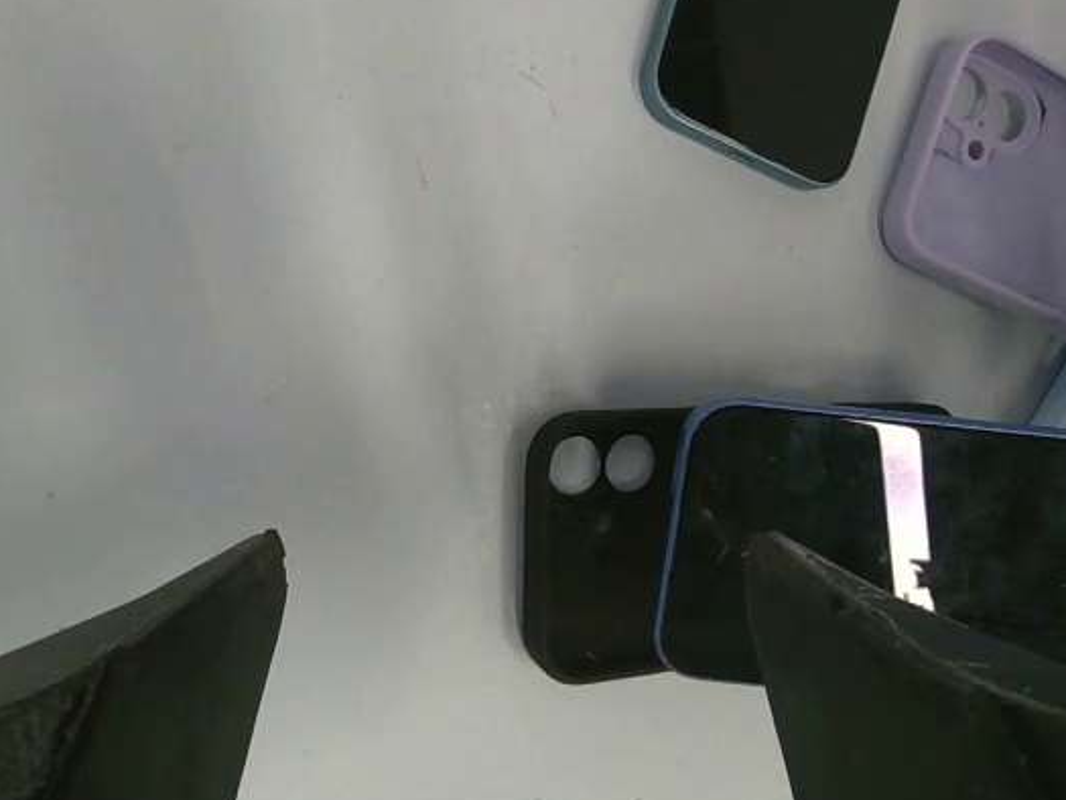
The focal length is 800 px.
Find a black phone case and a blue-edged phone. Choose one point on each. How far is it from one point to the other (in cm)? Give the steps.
Black phone case: at (591, 543), depth ≈ 22.1 cm
Blue-edged phone: at (764, 55), depth ≈ 22.0 cm
Difference across the image ≈ 14.4 cm
Depth difference = 22.1 - 22.0 = 0.1 cm
Straight-line distance = √(difference across the image² + depth difference²) = √(14.4² + 0.1²) = 14.4 cm
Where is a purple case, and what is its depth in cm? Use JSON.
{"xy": [1026, 197], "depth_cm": 26.3}
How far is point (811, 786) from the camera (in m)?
0.116
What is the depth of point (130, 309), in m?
0.175
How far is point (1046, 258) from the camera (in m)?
0.268
